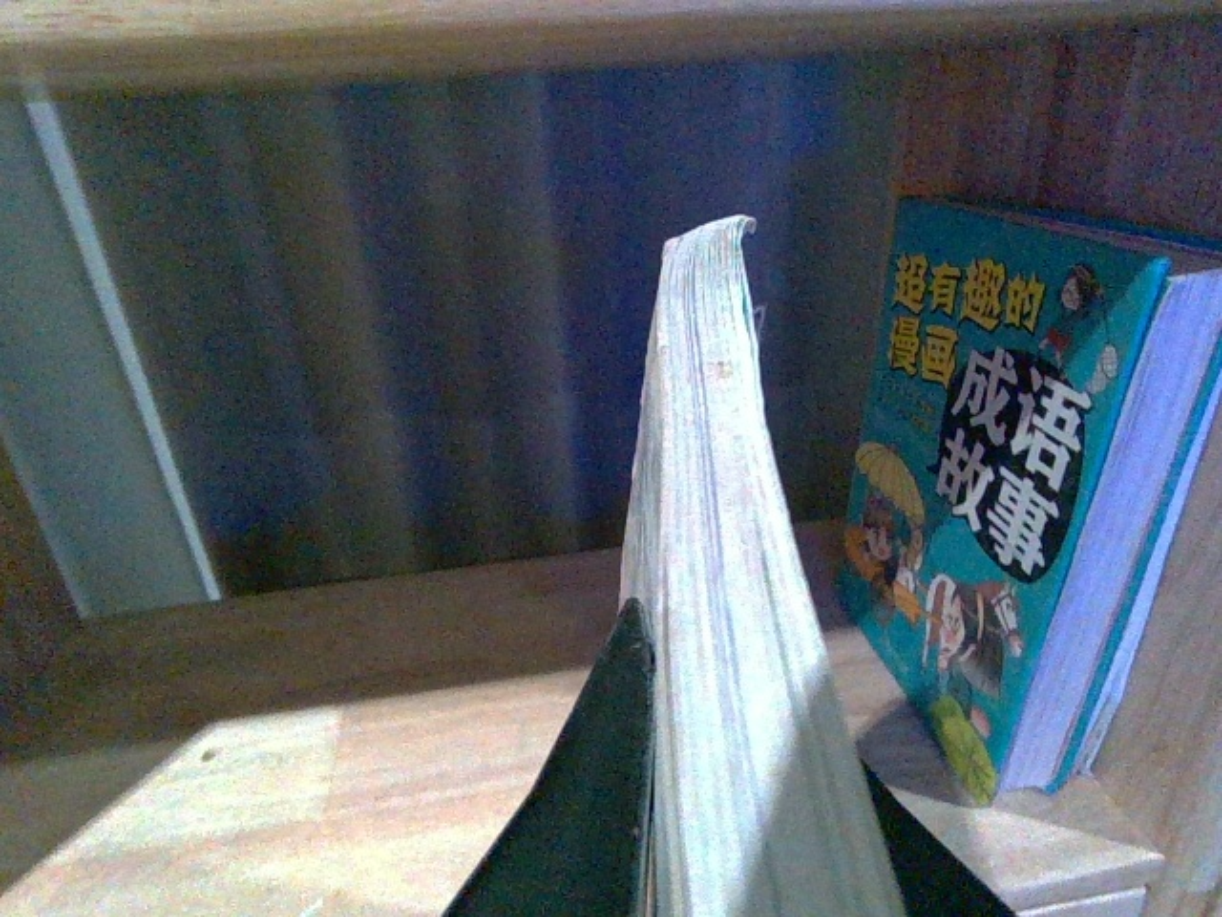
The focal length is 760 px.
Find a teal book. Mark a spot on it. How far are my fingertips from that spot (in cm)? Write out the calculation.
Where the fingertips would meet: pixel (676, 628), depth ≈ 10.2 cm
Teal book: pixel (1045, 352), depth ≈ 28.8 cm
Forward = object depth − fingertip depth = 28.8 − 10.2 = 18.6 cm
Right of the fingertips ≈ 15.7 cm
Down from the fingertips ≈ -6.5 cm
Total distance = √(forward² + right² + down²) = √(18.6² + 15.7² + (-6.5)²) = 25.2 cm
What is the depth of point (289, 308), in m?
0.547
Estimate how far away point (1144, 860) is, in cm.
32.0
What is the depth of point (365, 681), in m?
0.456
